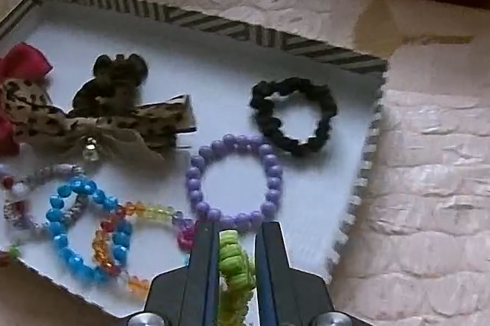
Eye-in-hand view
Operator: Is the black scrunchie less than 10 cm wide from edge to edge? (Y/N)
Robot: Y.
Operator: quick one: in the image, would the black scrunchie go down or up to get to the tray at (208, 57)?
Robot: up
